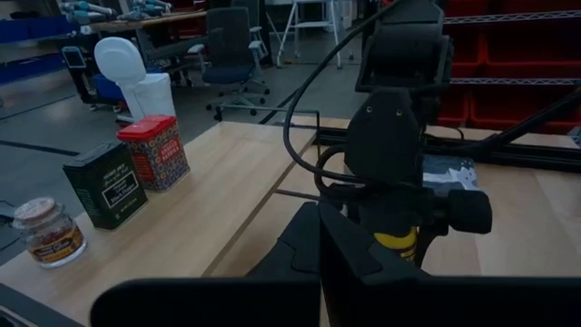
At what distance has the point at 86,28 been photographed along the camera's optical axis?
119.74 inches

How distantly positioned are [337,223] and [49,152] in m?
3.45

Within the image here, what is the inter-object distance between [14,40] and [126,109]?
2.43m

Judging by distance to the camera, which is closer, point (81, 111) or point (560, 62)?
point (560, 62)

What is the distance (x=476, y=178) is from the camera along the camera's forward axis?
0.59 meters

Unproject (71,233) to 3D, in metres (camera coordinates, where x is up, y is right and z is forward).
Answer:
(-0.065, -0.212, 0.279)

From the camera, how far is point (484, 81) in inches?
68.39

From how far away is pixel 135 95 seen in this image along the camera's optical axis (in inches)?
93.60

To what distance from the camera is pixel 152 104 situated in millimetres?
2439

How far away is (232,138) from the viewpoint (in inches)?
19.67

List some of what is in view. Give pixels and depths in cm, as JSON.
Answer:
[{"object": "dark tin", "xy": [103, 184], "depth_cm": 29.7}, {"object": "small pale-capped jar", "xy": [50, 231], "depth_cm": 26.5}, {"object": "red tin", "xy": [155, 149], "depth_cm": 35.2}]

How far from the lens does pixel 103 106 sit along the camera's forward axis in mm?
3702

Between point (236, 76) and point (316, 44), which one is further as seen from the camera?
point (316, 44)

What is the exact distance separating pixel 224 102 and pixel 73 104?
2.25 m

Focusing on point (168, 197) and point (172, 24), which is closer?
point (168, 197)

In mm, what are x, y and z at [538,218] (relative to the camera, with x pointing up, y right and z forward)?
(-87, 411, 485)

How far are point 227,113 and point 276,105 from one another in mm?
551

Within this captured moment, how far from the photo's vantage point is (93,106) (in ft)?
12.31
